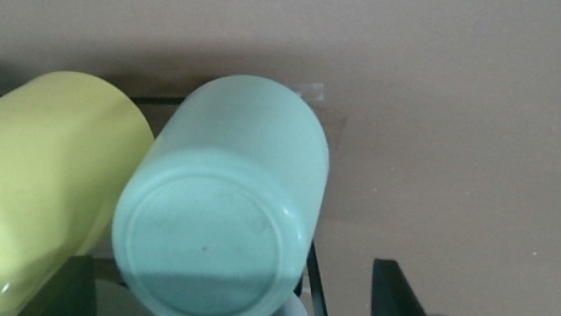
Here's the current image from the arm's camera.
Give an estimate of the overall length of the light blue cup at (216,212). around 9.7 cm
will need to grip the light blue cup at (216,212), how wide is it around 5.8 cm
